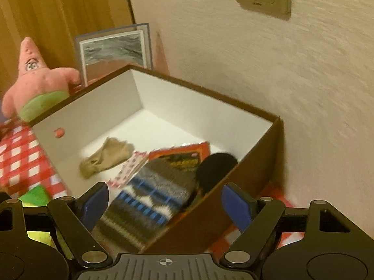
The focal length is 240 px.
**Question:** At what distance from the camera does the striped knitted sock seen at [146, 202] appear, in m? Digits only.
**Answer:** 0.337

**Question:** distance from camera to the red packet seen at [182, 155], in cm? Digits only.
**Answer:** 42.7

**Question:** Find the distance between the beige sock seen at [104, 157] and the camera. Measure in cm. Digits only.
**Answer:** 44.0

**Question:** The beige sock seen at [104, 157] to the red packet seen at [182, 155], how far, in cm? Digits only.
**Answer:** 14.4

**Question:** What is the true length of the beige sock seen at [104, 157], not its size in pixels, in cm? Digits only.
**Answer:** 10.6

